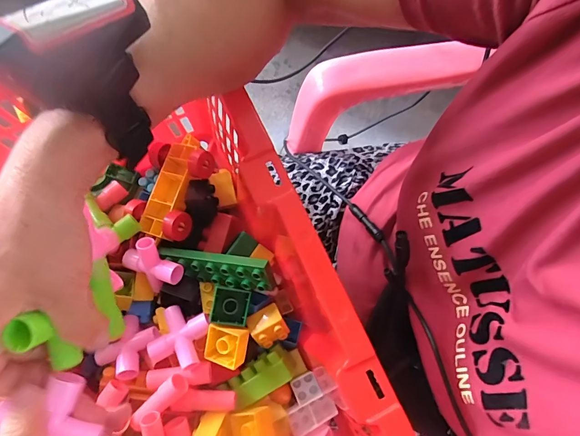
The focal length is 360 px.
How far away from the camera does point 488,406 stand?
23.2 centimetres

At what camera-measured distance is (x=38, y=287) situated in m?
0.188

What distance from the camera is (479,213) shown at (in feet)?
0.785

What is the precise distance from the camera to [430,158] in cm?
27.6

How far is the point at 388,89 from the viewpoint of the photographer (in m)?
0.417

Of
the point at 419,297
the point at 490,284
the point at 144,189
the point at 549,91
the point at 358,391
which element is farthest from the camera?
the point at 144,189

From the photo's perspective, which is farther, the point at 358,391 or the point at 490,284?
the point at 490,284

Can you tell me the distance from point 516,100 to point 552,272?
0.098 meters

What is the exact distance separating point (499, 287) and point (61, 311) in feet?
0.901

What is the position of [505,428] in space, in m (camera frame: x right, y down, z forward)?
(0.132, 0.128, 0.220)

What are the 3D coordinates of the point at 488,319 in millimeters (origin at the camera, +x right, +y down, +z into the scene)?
(134, 69, 242)

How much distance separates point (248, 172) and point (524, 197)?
6.74 inches

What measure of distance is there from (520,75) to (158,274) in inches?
12.08

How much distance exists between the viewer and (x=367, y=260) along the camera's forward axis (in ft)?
1.317

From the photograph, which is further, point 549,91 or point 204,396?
point 204,396

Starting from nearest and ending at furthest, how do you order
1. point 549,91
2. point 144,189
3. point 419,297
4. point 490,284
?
1. point 549,91
2. point 490,284
3. point 419,297
4. point 144,189

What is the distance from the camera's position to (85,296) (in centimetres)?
20.6

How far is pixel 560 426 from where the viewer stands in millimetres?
193

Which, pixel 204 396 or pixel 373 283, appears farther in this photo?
pixel 373 283

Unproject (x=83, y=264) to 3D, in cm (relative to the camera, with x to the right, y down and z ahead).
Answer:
(-11.7, 2.6, 20.3)

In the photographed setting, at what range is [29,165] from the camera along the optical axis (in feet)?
0.606

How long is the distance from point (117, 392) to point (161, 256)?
0.121 meters

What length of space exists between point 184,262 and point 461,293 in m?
0.236
